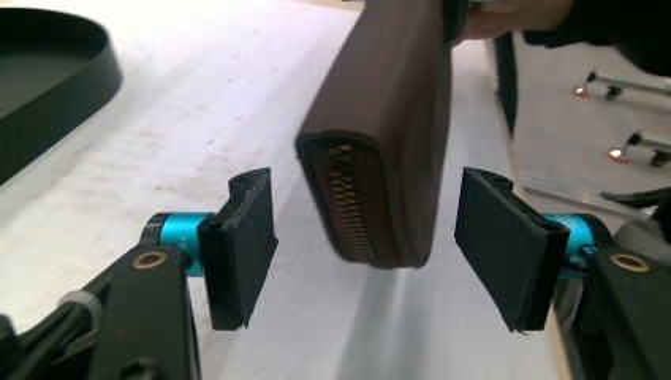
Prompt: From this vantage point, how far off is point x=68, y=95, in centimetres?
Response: 21.2 cm.

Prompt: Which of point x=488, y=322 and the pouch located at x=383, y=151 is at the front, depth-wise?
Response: The pouch located at x=383, y=151.

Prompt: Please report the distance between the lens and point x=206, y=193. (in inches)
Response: 7.5 in.

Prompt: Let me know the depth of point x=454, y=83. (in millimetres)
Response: 322 mm.

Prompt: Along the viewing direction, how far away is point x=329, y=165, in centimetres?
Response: 7.5 cm.

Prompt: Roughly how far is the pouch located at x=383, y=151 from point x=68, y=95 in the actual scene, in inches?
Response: 9.1 in.

